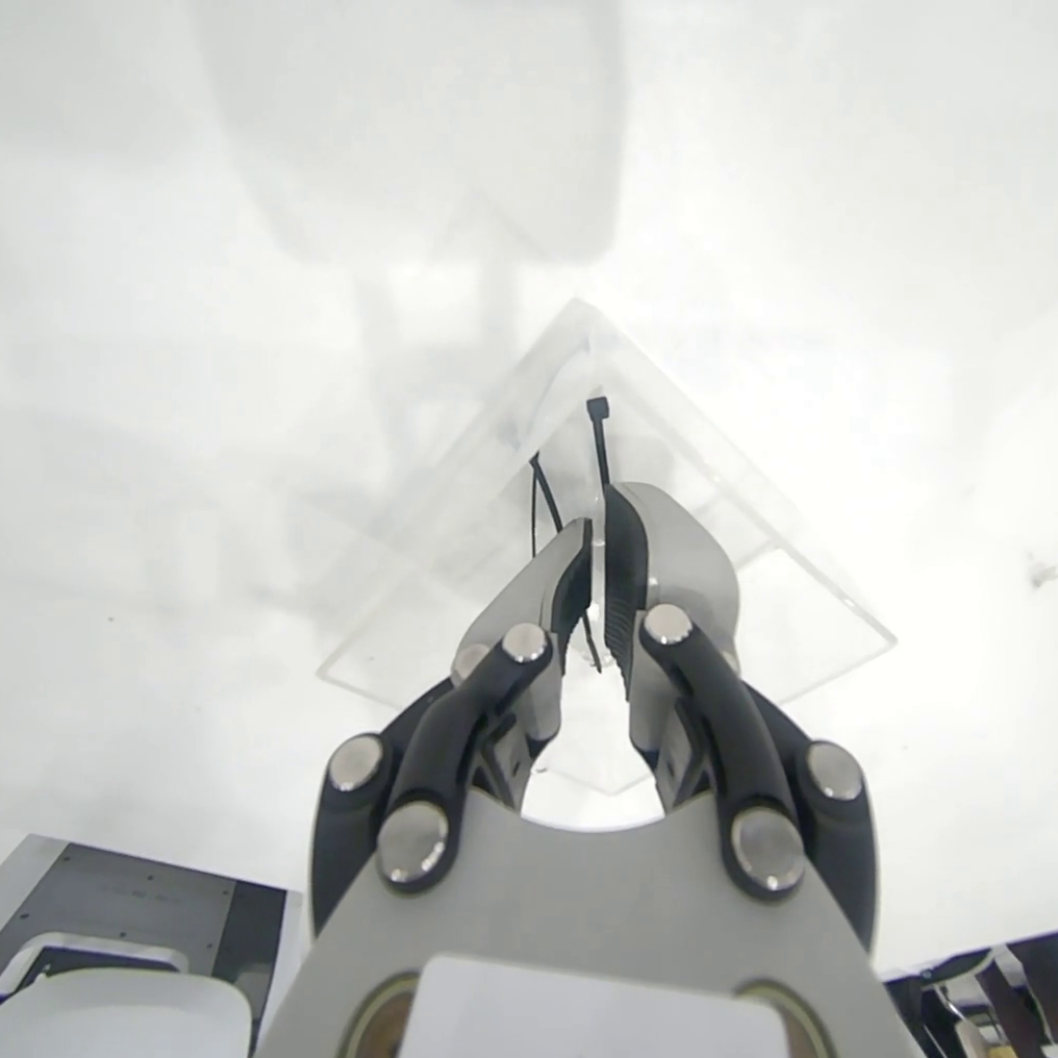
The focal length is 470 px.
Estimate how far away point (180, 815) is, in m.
0.219
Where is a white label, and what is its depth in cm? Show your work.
Pixel: (492, 1029)
Edge pixels: (407, 1027), (783, 1027)
Apparent size = 783 - 407 = 376 px
Real size ≈ 3.8 cm
Depth = focal length * real size / apparent size = 470 * 3.8 / 376 = 4.8 cm
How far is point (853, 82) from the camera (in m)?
0.082
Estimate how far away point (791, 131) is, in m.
0.086
